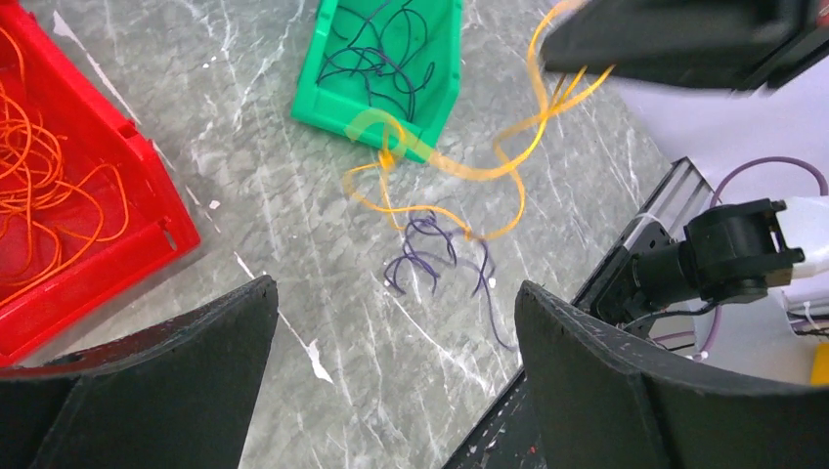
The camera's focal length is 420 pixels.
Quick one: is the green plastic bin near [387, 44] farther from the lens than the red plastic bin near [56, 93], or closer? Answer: farther
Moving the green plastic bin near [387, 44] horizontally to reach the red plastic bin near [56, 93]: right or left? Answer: left
